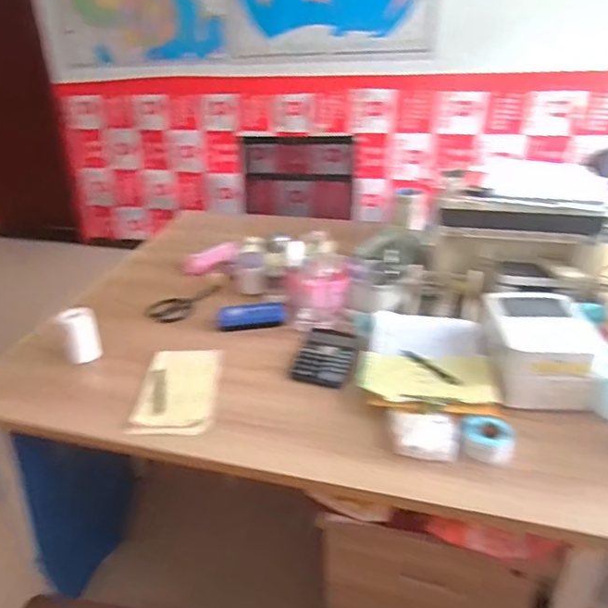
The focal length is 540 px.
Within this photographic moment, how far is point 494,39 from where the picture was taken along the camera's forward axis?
7.618 ft

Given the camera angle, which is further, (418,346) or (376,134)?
(376,134)

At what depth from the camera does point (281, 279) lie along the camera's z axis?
1.301m

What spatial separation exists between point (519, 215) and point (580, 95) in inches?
54.15

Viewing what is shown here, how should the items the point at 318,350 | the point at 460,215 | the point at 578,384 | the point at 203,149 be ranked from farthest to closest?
the point at 203,149, the point at 460,215, the point at 318,350, the point at 578,384

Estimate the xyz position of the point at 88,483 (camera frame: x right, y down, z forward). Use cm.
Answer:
(-54.5, 45.4, 132.9)

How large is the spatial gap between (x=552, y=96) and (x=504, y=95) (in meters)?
0.186

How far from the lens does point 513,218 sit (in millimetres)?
1245

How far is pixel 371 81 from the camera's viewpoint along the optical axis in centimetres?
249.5

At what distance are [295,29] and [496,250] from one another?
1.719 meters

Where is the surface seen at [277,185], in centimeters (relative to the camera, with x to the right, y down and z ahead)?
(-14.2, -61.3, 278.0)

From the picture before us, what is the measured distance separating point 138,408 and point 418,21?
2.069 m

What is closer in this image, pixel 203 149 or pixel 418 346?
pixel 418 346

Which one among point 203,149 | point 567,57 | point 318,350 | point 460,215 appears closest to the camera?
point 318,350

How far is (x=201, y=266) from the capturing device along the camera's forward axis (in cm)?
143.8

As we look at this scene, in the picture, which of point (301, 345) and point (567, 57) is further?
point (567, 57)

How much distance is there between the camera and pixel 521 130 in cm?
238.1

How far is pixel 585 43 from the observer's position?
2256 millimetres

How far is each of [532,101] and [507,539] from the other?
200.7 centimetres

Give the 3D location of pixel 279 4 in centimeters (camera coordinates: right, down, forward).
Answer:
(-11.1, -135.2, 242.2)

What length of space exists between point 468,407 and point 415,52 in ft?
6.338

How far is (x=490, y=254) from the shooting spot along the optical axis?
50.76 inches

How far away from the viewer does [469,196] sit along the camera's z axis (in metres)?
1.262
